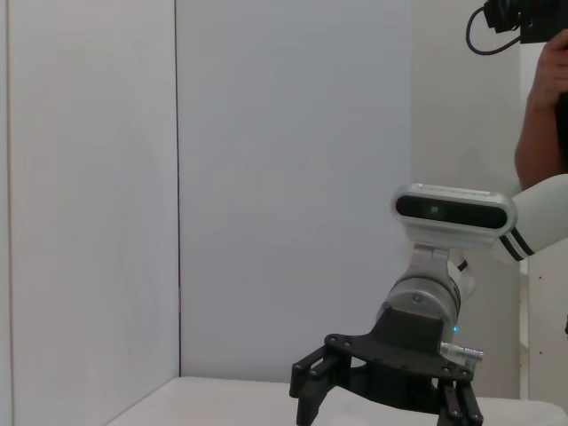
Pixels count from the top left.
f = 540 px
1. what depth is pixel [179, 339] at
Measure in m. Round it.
0.93 metres.
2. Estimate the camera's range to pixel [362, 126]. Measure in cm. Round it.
86 centimetres.
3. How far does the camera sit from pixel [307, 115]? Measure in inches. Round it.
35 inches.
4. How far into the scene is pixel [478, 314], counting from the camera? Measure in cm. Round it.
157 centimetres.
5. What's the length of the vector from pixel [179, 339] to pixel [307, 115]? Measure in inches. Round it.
17 inches.
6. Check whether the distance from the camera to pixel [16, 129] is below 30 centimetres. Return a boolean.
False
